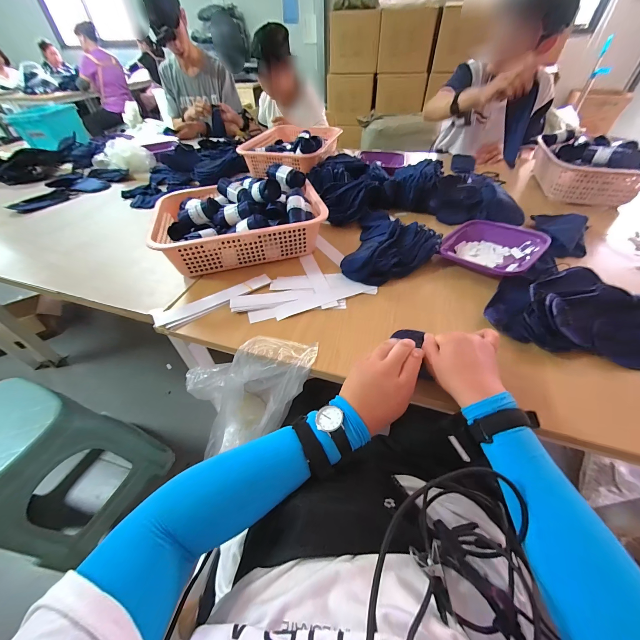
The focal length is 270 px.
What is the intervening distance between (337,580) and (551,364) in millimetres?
431

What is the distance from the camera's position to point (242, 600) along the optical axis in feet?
0.929

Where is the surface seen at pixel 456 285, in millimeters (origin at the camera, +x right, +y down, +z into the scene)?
(294, -75, 592)

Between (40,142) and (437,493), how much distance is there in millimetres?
2123

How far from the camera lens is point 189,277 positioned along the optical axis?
648 millimetres

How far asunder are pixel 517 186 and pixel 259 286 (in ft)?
4.132

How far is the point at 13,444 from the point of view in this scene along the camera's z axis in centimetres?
69.6

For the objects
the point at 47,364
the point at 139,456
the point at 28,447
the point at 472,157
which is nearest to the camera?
the point at 28,447

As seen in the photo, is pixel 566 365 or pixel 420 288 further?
pixel 420 288

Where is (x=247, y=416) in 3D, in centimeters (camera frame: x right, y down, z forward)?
(-18.2, 24.4, 69.1)

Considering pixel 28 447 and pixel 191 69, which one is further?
pixel 191 69

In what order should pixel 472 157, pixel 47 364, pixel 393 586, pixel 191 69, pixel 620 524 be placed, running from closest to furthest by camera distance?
pixel 393 586
pixel 620 524
pixel 472 157
pixel 191 69
pixel 47 364

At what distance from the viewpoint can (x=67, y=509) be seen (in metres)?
0.844

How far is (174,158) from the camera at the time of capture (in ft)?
3.284

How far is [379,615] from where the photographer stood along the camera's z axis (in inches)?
9.56

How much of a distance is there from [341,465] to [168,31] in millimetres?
1762

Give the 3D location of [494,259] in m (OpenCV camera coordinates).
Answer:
(0.398, -0.137, 0.626)

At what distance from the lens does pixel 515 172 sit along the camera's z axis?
3.939ft

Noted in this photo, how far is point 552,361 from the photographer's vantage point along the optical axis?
440 mm

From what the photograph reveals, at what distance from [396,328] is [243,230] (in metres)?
0.373

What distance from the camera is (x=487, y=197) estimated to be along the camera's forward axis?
0.723 m

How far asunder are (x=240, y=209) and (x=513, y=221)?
2.198 feet

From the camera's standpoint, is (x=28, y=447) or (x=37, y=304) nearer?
(x=28, y=447)
